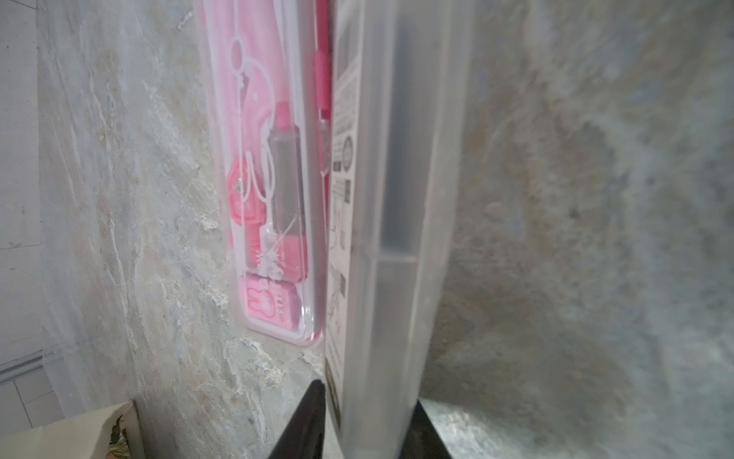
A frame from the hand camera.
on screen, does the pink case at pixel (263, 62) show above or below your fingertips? Above
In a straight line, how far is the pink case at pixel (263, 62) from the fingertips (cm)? Roughly 11.2 centimetres
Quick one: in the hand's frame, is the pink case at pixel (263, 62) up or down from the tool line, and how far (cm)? Up: 9.9 centimetres
